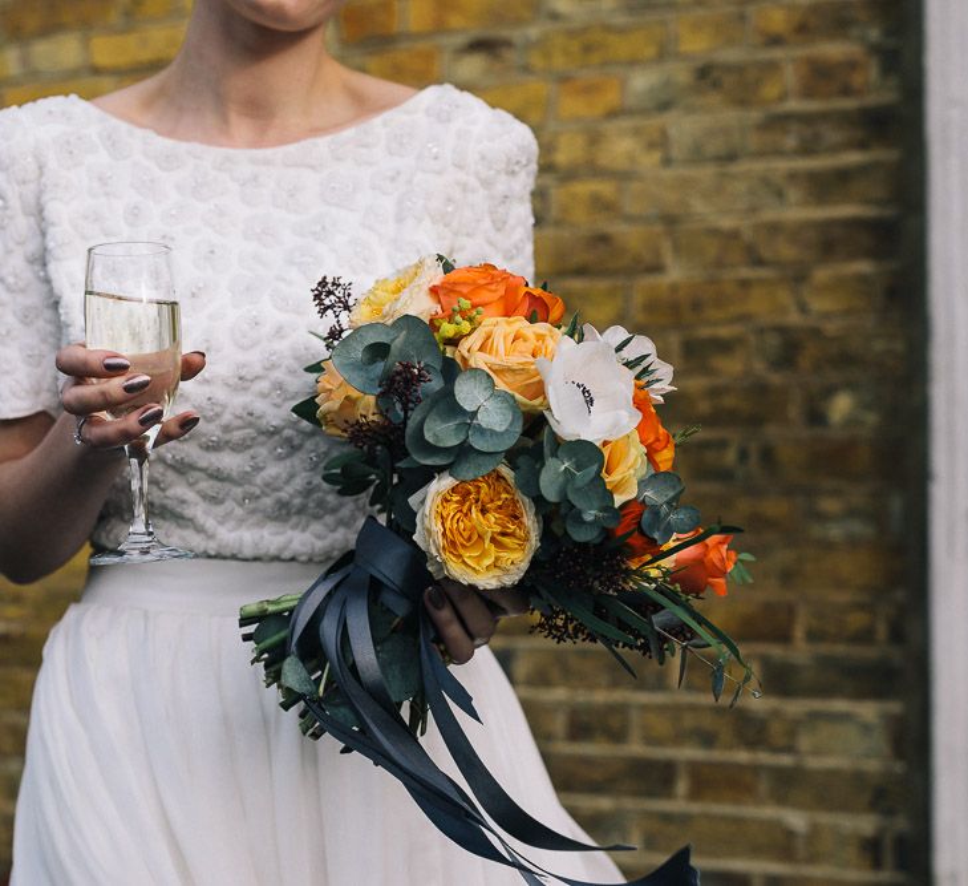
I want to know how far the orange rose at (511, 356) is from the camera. 129 centimeters.
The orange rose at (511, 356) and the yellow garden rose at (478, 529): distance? 12 centimeters.
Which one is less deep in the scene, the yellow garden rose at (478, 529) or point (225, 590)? The yellow garden rose at (478, 529).
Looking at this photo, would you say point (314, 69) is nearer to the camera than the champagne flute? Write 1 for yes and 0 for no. 0
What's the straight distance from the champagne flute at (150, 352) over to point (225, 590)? 30 centimeters.
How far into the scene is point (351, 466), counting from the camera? 139 centimeters.
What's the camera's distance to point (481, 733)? 154 centimeters.
